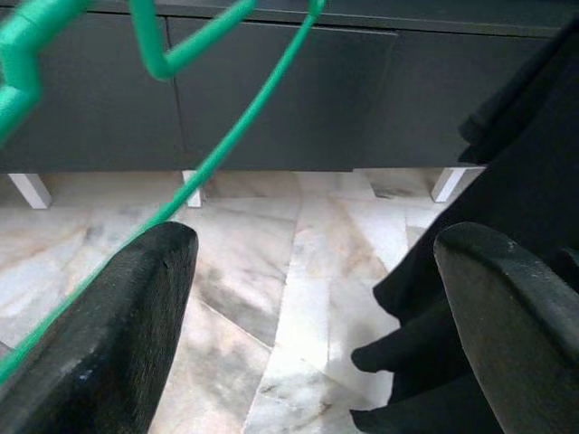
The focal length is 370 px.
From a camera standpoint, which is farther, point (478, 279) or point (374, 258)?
point (374, 258)

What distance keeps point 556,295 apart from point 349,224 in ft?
3.020

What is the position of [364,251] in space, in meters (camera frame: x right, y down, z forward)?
(0.180, 0.093, 0.926)

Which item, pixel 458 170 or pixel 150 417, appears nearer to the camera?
pixel 150 417

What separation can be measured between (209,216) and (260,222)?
13.3 cm

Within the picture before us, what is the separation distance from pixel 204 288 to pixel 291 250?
0.230 metres

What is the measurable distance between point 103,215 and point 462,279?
97.1cm

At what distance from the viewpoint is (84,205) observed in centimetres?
92.1

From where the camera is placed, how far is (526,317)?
2.50 inches

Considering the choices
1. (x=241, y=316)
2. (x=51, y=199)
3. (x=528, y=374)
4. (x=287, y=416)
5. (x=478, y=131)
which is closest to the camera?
(x=528, y=374)

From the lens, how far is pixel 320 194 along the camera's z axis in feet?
3.414

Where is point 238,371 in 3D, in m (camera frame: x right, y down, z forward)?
(-0.107, 0.307, 0.713)

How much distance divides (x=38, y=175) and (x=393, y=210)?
0.904 meters

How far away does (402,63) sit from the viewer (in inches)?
24.74

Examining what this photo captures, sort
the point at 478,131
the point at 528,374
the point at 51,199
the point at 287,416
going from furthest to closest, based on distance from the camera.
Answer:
1. the point at 51,199
2. the point at 287,416
3. the point at 478,131
4. the point at 528,374

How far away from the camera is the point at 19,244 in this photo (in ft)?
2.737

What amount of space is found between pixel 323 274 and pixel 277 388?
280mm

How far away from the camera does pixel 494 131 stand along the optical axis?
369 millimetres

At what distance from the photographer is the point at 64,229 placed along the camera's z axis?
0.875m

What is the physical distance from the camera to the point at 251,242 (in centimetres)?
91.3

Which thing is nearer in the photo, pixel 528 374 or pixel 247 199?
pixel 528 374

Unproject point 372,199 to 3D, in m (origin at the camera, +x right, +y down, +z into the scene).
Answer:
(0.226, -0.045, 1.042)

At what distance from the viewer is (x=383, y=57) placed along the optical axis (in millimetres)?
614
